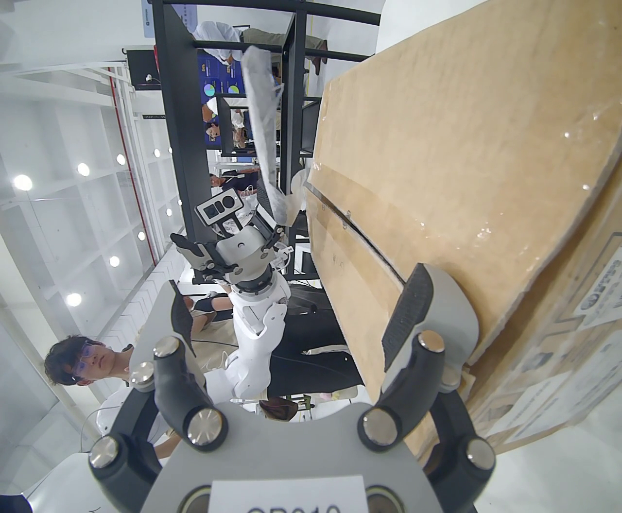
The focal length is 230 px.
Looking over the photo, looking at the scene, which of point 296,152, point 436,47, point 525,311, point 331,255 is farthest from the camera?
point 296,152

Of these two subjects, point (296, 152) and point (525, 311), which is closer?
point (525, 311)

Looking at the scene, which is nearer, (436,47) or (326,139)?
(436,47)

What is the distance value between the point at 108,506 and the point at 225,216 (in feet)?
1.453

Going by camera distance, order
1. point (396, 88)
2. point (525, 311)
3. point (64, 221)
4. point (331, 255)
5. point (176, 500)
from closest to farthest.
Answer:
1. point (176, 500)
2. point (525, 311)
3. point (396, 88)
4. point (331, 255)
5. point (64, 221)

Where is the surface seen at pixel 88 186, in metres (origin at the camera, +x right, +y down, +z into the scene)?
(-3.577, -1.234, 3.693)

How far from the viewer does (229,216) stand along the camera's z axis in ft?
1.129

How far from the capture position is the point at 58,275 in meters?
3.165

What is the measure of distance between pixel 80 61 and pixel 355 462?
16.194ft

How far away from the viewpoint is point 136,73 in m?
2.855

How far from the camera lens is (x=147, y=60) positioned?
9.170ft

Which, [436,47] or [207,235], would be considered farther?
[207,235]

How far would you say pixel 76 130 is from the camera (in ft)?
11.166

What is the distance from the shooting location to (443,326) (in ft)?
0.251

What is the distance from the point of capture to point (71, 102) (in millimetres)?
3251

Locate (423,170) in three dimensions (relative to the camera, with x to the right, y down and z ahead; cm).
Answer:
(5.8, -4.3, 11.0)

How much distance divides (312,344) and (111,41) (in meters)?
4.512

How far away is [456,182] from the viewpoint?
0.297 ft

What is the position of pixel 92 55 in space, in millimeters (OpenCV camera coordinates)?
(-2847, -2791, 2753)

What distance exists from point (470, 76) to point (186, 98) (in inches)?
31.29

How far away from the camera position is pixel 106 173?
402.7cm

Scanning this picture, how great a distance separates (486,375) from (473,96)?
0.105 meters

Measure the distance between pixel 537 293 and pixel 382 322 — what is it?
0.092 metres
